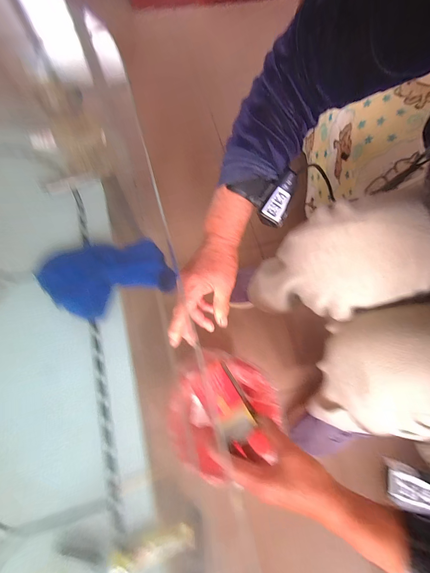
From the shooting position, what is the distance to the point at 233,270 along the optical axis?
323mm

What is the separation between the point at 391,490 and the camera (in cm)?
23.2

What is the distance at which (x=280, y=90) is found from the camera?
265 mm

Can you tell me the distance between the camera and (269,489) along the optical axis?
268 millimetres

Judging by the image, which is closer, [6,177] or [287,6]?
[6,177]

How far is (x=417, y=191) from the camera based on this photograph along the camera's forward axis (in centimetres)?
25.4

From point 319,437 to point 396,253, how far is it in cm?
47.2

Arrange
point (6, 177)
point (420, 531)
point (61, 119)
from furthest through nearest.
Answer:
point (6, 177)
point (61, 119)
point (420, 531)

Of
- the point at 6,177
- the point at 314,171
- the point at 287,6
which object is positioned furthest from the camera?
the point at 287,6

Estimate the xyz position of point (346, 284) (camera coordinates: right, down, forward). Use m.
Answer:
(0.124, -0.002, 0.229)

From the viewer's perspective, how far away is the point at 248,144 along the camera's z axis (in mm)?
289

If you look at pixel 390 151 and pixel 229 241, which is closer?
pixel 229 241

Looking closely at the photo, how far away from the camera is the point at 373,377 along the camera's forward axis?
218 millimetres

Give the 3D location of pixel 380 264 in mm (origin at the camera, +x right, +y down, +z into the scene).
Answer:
(145, -19, 213)

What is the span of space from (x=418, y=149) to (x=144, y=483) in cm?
66.6

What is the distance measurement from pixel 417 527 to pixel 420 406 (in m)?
0.122

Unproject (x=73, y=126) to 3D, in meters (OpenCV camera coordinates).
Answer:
(-0.205, -0.232, 0.351)

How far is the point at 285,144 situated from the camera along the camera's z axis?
0.972 ft

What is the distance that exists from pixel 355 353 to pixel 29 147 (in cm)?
57.8

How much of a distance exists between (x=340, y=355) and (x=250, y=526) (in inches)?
30.18

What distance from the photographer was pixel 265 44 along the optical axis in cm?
112.3

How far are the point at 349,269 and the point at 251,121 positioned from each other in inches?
7.96
